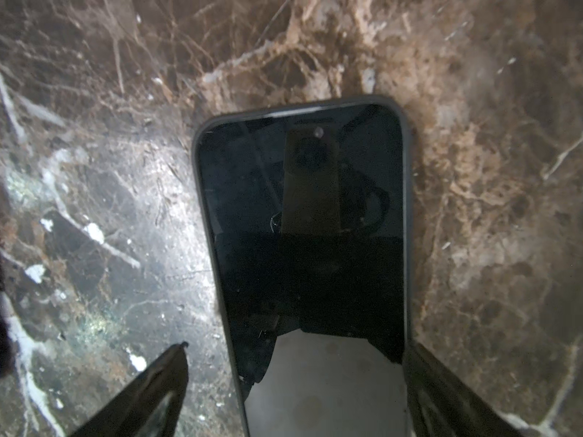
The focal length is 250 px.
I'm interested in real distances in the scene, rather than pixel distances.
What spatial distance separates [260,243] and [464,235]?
0.081 m

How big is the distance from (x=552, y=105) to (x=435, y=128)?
0.038 m

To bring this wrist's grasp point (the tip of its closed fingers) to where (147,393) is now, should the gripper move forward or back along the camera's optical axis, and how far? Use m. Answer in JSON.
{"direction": "back", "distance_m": 0.023}

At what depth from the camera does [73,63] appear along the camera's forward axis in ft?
0.314

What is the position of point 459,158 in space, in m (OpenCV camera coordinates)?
(0.062, -0.020, 0.088)

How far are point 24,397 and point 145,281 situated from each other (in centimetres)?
10.4

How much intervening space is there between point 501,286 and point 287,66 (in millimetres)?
115

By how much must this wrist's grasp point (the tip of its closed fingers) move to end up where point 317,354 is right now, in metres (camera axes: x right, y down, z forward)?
(0.011, 0.007, 0.016)

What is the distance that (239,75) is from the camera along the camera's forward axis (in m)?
0.090

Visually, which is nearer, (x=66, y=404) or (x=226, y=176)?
(x=226, y=176)

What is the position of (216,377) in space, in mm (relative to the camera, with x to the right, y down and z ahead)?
(-36, 72, 120)

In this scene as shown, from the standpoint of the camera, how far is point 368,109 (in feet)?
0.287

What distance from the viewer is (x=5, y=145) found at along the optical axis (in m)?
0.106

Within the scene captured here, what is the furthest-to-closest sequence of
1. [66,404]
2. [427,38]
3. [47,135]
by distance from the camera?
1. [66,404]
2. [47,135]
3. [427,38]

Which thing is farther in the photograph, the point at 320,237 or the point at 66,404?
the point at 66,404

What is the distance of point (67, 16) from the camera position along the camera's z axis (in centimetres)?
9.2

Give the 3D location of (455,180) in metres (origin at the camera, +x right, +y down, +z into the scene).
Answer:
(0.061, -0.013, 0.090)

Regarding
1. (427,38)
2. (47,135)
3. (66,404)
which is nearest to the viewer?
(427,38)

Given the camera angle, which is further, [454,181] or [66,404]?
[66,404]

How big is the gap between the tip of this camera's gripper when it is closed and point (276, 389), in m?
0.035

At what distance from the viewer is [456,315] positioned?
0.101 meters

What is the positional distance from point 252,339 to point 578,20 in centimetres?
16.1

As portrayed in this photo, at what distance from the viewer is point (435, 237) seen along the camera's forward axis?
3.75 inches

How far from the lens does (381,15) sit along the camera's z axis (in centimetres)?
8.2

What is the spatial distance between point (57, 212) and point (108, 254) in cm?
2.8

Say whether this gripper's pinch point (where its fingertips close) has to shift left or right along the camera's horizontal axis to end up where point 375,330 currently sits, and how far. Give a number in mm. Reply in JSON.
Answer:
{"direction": "right", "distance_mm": 36}

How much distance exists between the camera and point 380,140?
8.9 cm
